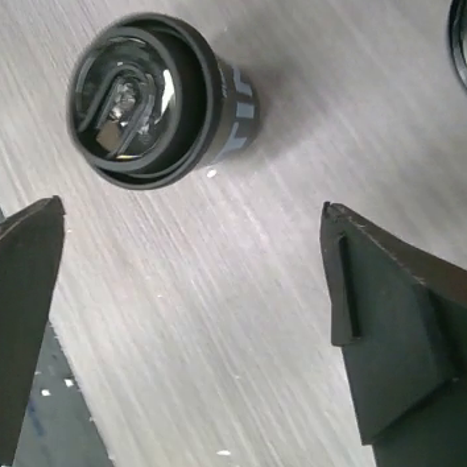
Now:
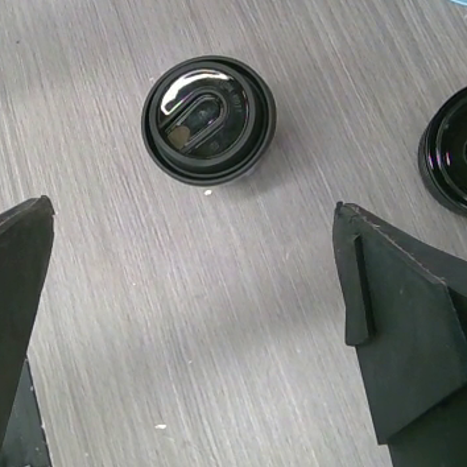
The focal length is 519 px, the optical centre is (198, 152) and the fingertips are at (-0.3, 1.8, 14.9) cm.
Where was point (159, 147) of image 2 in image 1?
[90, 155]
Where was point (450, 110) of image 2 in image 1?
out of view
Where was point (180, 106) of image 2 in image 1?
[97, 97]
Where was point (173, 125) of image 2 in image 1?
[98, 124]
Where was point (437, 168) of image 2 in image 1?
out of view
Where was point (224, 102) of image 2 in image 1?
[143, 76]
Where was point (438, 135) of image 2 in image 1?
[465, 28]
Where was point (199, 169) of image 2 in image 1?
[141, 170]
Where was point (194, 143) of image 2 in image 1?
[124, 140]
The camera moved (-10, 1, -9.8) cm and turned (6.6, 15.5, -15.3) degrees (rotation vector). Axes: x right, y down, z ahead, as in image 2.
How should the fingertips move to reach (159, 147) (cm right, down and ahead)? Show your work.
Match in image 1: (90, 155)
Lens distortion: small
Corrected for the turn = (90, 155) rotated by (-6.6, -15.5, 15.3) degrees = (-73, 166)
Disparity in x = -73 - 159 = -232 px
Pixels from centre = -73 - 198 = -271 px
Depth = (focal length × move right - pixels from centre × move ahead) / disparity = (519 × (-10) - (-271) × (-9.8)) / (-232) = (-5190 - 2655.8) / (-232) = -7845.8 / (-232) = 33.8 cm
Right of the camera = (x - centre x) × depth / focal length = (159 - 198) × 33.8 / 519 = -2.5 cm
Down from the camera = (y - centre y) × depth / focal length = (147 - 152) × 33.8 / 519 = -0.3 cm
Offset = (right, down, depth) - fingertips = (-2.5, -0.3, 33.8) - (-0.3, 1.8, 14.9) = (-2.2, -2.1, 18.9) cm
Between the fingers? no
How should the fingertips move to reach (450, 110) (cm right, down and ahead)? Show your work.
Match in image 1: out of view, so can't triangulate
Depth ≈ 33.0 cm
Right of the camera ≈ 16.2 cm
Down from the camera ≈ -2.7 cm
Offset = (right, down, depth) - fingertips = (16.2, -2.7, 33.0) - (-0.3, 1.8, 14.9) = (16.5, -4.5, 18.1) cm
Between the fingers? no
